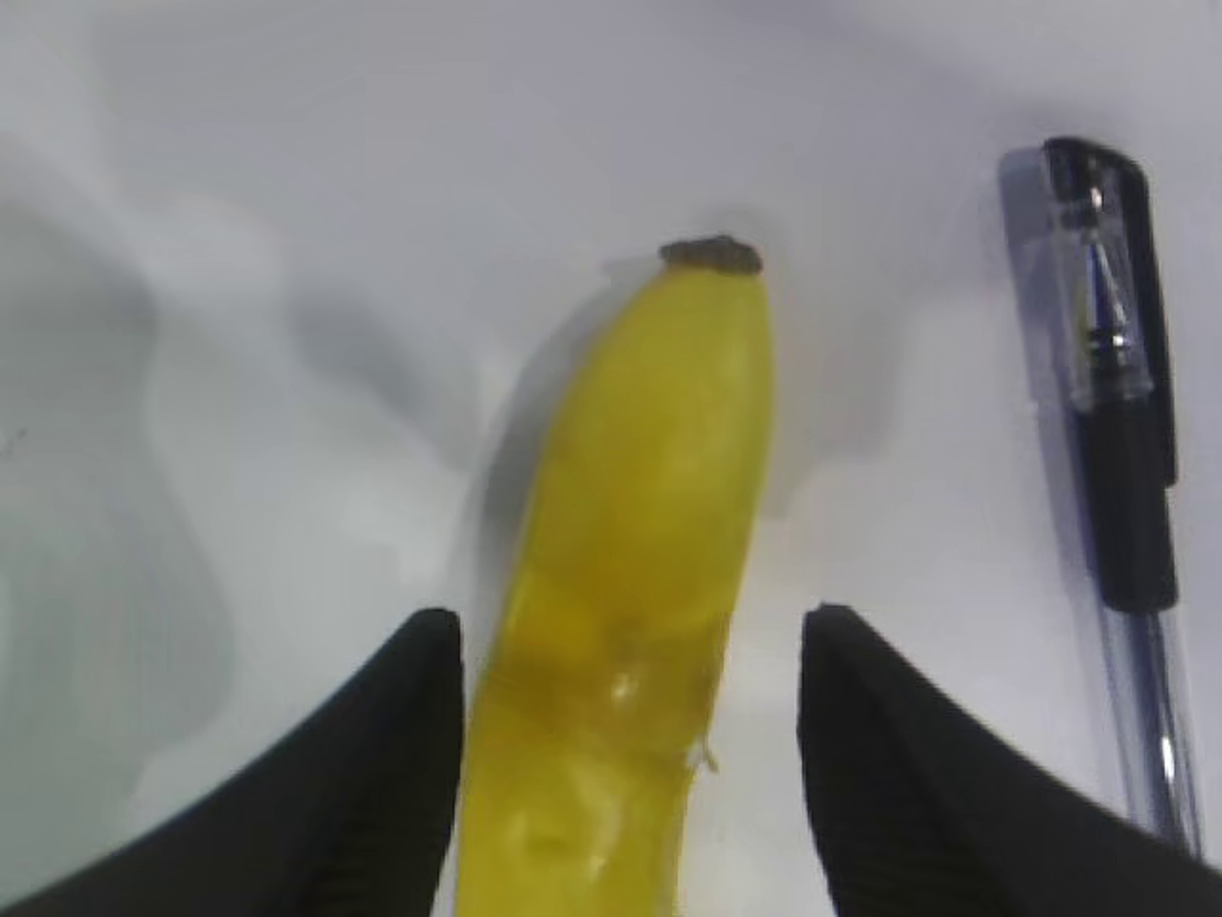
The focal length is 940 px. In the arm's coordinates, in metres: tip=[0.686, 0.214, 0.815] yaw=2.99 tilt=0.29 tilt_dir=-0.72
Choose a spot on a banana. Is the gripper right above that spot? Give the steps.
Banana: pixel (640, 575)
Going straight down, the gripper lands at: (639, 655)
Offset right in the picture ≈ -0.001 m
Offset up in the picture ≈ 0.010 m
Picture right, in the arm's axes = (cos(yaw), sin(yaw)) = (cos(2.99), sin(2.99)) = (-0.989, 0.151)
Picture up, in the arm's axes = (-sin(yaw), cos(yaw)) = (-0.151, -0.989)
Move = offset right × picture right + offset up × picture up = -0.001 × (-0.989, 0.151) + 0.010 × (-0.151, -0.989) = (-0.001, -0.010) m
Target = tip + move = (0.686, 0.214) + (-0.001, -0.010) = (0.685, 0.204) m
Distance to move = √((-0.001)² + (-0.010)²) = 0.010 m
Lined up (within 0.02 m)? 0.010 < 0.02, so yes
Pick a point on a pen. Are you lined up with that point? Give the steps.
Pen: pixel (1117, 497)
Going straight down, the gripper lands at: (639, 655)
Offset right in the picture ≈ 0.064 m
Offset up in the picture ≈ 0.018 m
Picture right, in the arm's axes = (cos(yaw), sin(yaw)) = (cos(2.99), sin(2.99)) = (-0.989, 0.151)
Picture up, in the arm's axes = (-sin(yaw), cos(yaw)) = (-0.151, -0.989)
Move = offset right × picture right + offset up × picture up = 0.064 × (-0.989, 0.151) + 0.018 × (-0.151, -0.989) = (-0.066, -0.008) m
Target = tip + move = (0.686, 0.214) + (-0.066, -0.008) = (0.620, 0.206) m
Distance to move = √((-0.066)² + (-0.008)²) = 0.066 m
Lined up (within 0.02 m)? 0.066 ≥ 0.02, so no
